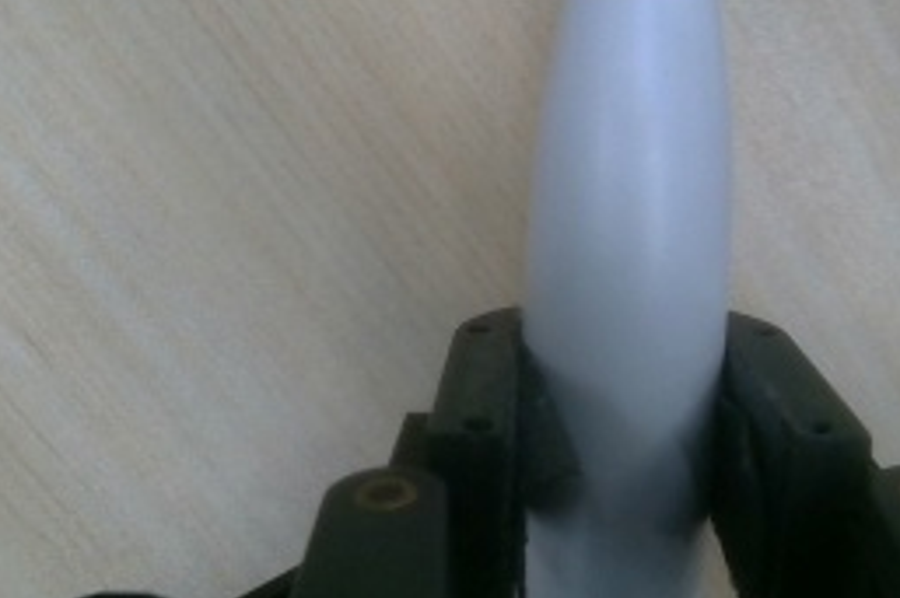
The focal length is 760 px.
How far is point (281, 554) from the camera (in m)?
0.130
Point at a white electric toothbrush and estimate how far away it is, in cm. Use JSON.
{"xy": [628, 232], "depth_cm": 8.1}
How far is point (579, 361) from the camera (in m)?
0.085
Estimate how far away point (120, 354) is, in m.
0.121
